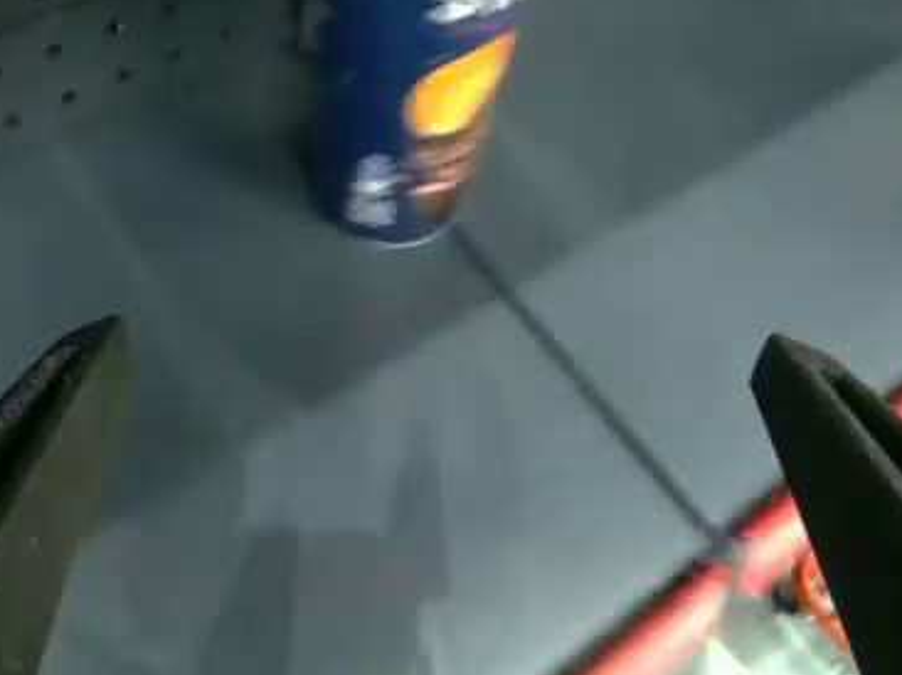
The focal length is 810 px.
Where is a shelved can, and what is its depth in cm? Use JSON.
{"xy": [417, 30], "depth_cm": 23.9}
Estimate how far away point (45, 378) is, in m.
0.106
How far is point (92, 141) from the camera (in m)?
0.331
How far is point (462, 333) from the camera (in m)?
0.308
